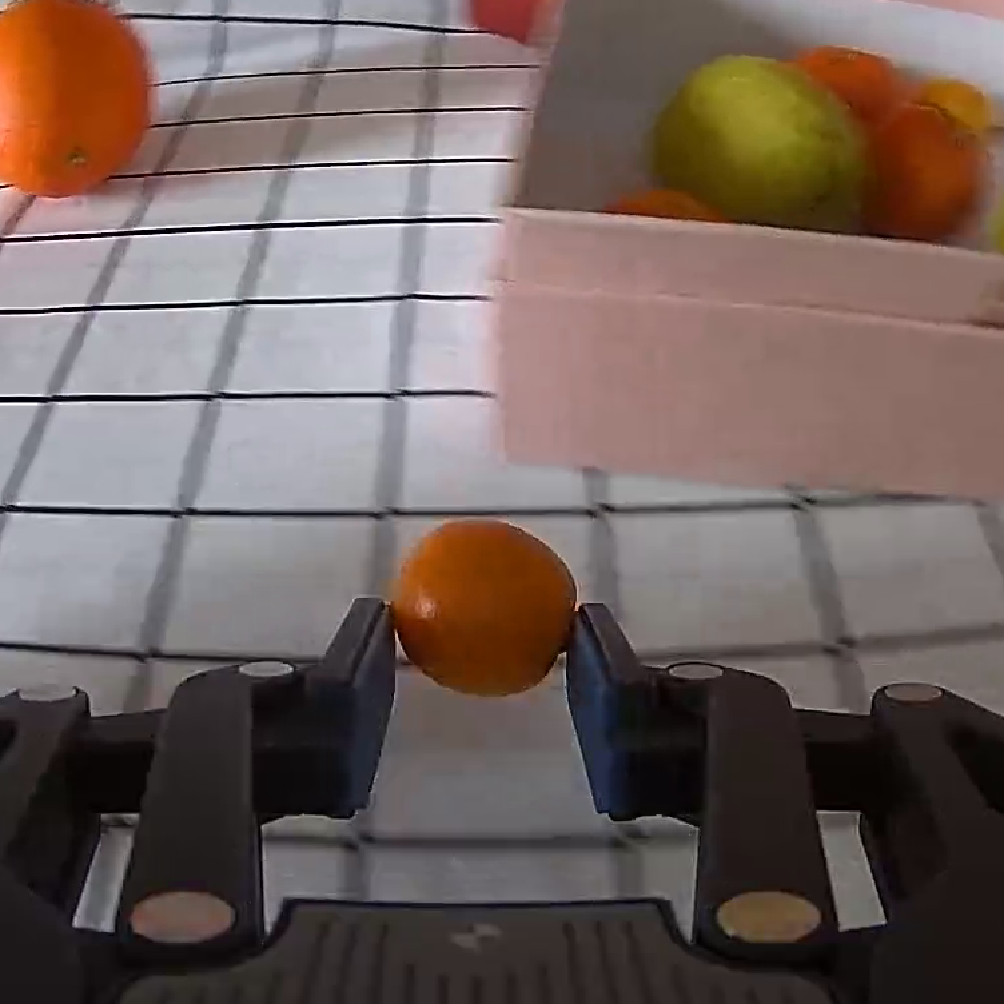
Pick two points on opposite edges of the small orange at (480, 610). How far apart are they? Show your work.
True size ≈ 2.4 cm
Endpoints: (443, 685), (521, 529)
Apparent size = √((521 - 443)² + (685 - 529)²) = 174 px
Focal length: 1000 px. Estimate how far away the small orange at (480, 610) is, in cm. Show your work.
Depth = focal length × true size / apparent size = 1000 × 2.4 / 174 = 13.8 cm
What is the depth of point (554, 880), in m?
0.158
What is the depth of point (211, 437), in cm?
24.1
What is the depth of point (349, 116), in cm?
36.6
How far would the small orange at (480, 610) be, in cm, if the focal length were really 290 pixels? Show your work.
Depth = focal length × true size / apparent size = 290 × 2.4 / 174 = 4.0 cm
